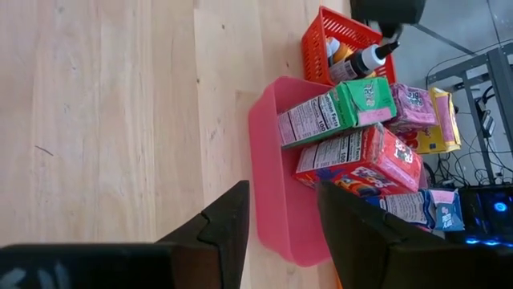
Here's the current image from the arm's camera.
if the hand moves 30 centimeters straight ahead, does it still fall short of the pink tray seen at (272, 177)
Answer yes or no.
no

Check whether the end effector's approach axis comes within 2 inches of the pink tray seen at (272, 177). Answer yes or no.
no

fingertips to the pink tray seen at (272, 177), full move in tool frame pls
0.3 centimeters to the right / 6.3 centimeters down / 13.4 centimeters forward

